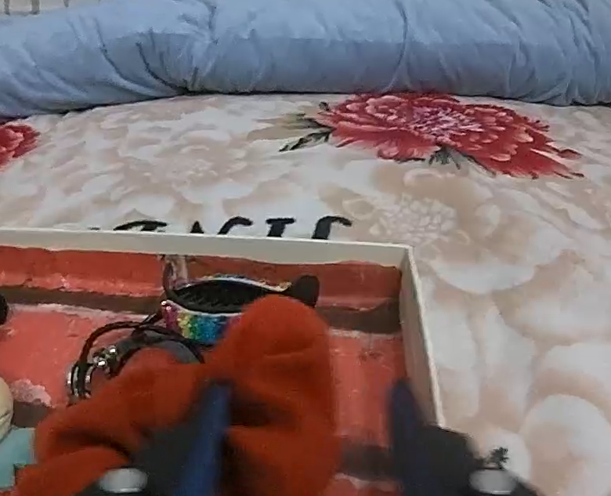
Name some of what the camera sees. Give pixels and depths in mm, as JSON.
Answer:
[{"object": "orange scrunchie", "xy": [281, 377], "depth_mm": 114}]

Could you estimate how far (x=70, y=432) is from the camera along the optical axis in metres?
0.110

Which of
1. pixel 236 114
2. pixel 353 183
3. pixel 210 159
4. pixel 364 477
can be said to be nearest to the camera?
pixel 364 477

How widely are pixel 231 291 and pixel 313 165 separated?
0.185 m

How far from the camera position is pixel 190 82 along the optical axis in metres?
0.577

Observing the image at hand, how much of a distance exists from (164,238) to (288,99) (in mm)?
384

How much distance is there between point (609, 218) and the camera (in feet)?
1.013

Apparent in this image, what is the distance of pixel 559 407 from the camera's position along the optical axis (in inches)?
6.95

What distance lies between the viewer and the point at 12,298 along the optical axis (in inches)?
9.52

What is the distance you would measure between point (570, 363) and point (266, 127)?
1.228 feet

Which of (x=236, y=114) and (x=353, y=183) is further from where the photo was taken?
(x=236, y=114)

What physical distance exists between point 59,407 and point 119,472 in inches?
5.09

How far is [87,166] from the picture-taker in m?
0.409

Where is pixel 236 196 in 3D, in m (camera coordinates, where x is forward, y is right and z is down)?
(0.341, -0.049, -0.037)

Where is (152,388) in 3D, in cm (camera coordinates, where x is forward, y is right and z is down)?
(11.5, -3.9, 3.6)

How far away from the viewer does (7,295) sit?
0.245 metres

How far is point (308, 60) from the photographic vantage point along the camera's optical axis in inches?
22.19

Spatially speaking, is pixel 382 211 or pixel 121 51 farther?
pixel 121 51
